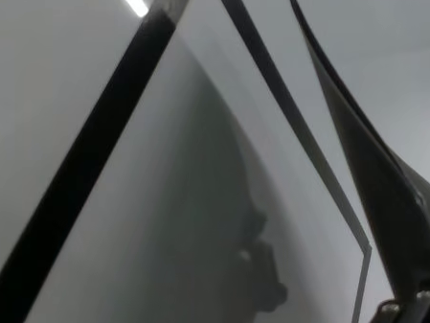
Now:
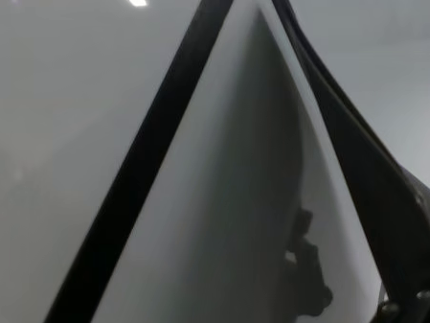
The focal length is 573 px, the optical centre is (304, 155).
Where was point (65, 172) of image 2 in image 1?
[4, 168]
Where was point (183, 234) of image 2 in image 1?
[129, 229]
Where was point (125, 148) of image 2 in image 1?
[67, 147]
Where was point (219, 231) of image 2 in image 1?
[170, 228]
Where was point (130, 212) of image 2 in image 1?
[72, 207]
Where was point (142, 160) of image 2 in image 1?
[84, 159]
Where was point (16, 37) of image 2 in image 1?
out of view
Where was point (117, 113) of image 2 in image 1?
[58, 115]
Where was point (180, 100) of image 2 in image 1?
[126, 103]
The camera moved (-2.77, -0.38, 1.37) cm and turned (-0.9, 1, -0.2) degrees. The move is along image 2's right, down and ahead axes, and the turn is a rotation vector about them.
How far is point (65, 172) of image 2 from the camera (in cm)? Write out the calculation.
Match in image 1: (4, 168)
Lens distortion: small
With the camera's turn undone = (4, 168) rotated by (0.9, -1, 0.2) degrees = (-9, 158)
Disparity in x = -9 - 65 = -74 px
Pixels from centre = -9 - 304 = -313 px
Depth = (focal length * move right - pixels from centre * move ahead) / disparity = (573 * (-2.77) - (-313) * 1.37) / (-74) = (-1587.21 - (-428.81)) / (-74) = -1158.4 / (-74) = 15.7 cm
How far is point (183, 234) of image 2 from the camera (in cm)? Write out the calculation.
Match in image 1: (129, 229)
Lens distortion: small
With the camera's turn undone = (129, 229) rotated by (0.9, -1, 0.2) degrees = (118, 220)
Disparity in x = 118 - 183 = -65 px
Pixels from centre = 118 - 304 = -186 px
Depth = (focal length * move right - pixels from centre * move ahead) / disparity = (573 * (-2.77) - (-186) * 1.37) / (-65) = (-1587.21 - (-254.82)) / (-65) = -1332.39 / (-65) = 20.5 cm
